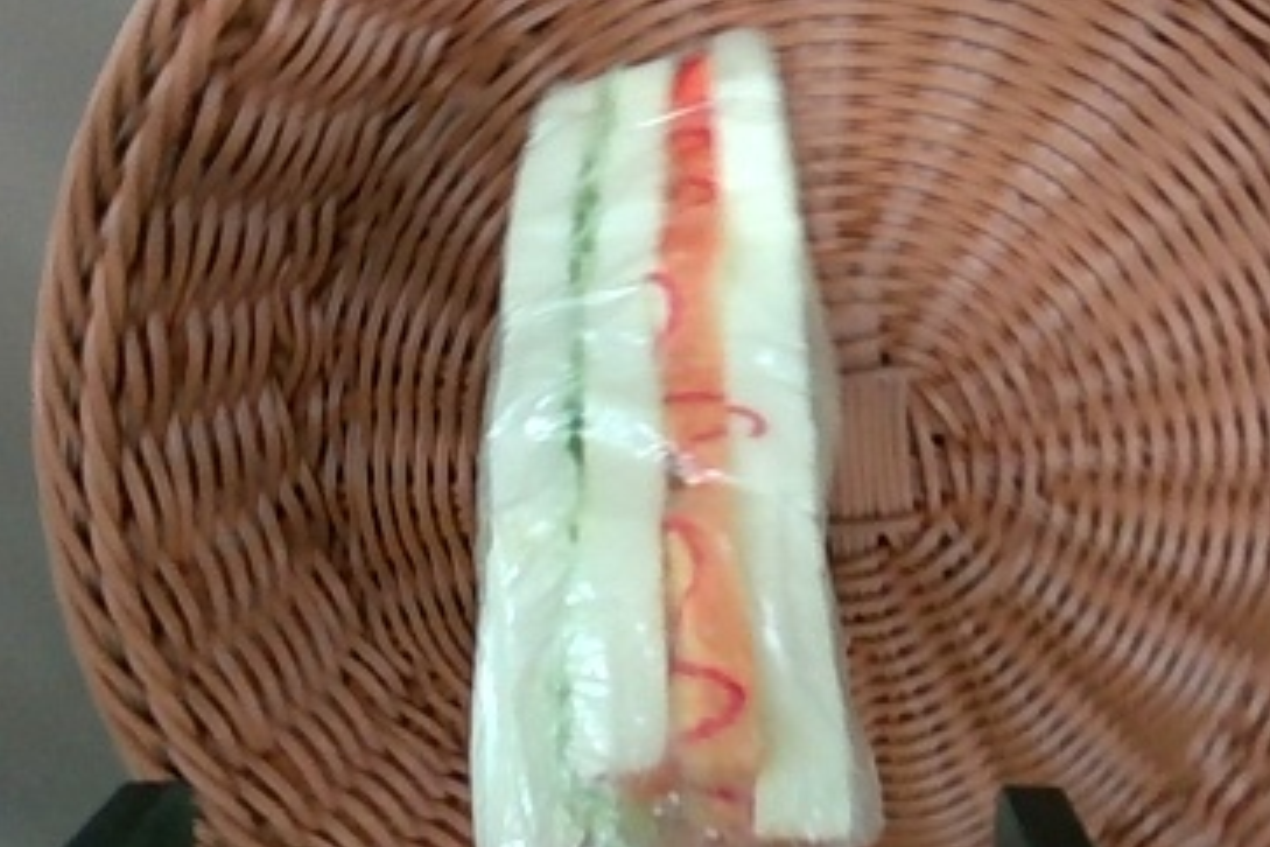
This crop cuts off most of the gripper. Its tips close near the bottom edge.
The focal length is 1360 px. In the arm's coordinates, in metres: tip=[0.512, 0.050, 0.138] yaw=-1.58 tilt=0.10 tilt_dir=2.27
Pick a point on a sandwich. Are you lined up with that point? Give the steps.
Sandwich: pixel (655, 477)
Spot straight below the gripper: (612, 778)
Error right in the picture: about 0.002 m
Error up in the picture: about 0.028 m
Picture right, in the arm's axes = (cos(yaw), sin(yaw)) = (cos(-1.58), sin(-1.58)) = (-0.009, -1.000)
Picture up, in the arm's axes = (-sin(yaw), cos(yaw)) = (1.000, -0.009)
Move = error right * picture right + error up * picture up = 0.002 * (-0.009, -1.000) + 0.028 * (1.000, -0.009) = (0.028, -0.002) m
New position = tip + move = (0.512, 0.050) + (0.028, -0.002) = (0.540, 0.048) m
Length of the move = sqrt(0.028^2 + (-0.002)^2) = 0.028 m
Lined up (within 0.02 m)? 0.028 >= 0.02, so no
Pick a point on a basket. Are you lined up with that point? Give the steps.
Basket: pixel (1261, 211)
Spot straight below the gripper: (612, 778)
Error right in the picture: about 0.112 m
Error up in the picture: about 0.057 m
Picture right, in the arm's axes = (cos(yaw), sin(yaw)) = (cos(-1.58), sin(-1.58)) = (-0.009, -1.000)
Picture up, in the arm's axes = (-sin(yaw), cos(yaw)) = (1.000, -0.009)
Move = error right * picture right + error up * picture up = 0.112 * (-0.009, -1.000) + 0.057 * (1.000, -0.009) = (0.056, -0.113) m
New position = tip + move = (0.512, 0.050) + (0.056, -0.113) = (0.568, -0.063) m
Length of the move = sqrt(0.056^2 + (-0.113)^2) = 0.126 m
Lined up (within 0.02 m)? 0.126 >= 0.02, so no
